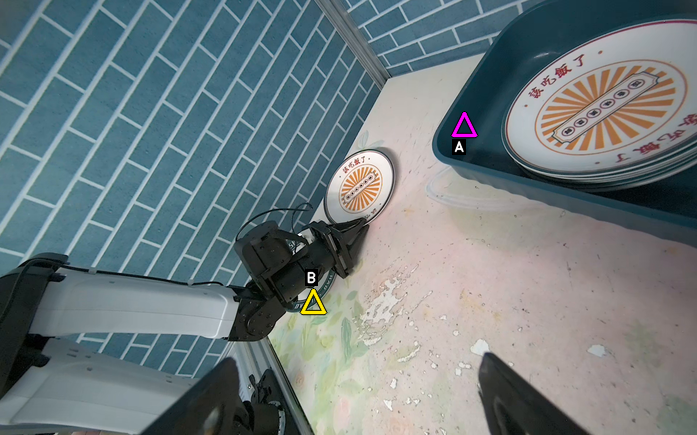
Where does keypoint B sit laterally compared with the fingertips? left by 3.1 inches
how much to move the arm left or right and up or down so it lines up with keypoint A right by 6.9 inches; up by 2.0 inches
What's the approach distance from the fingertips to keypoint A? 13.5 inches
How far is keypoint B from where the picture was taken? 19.8 inches
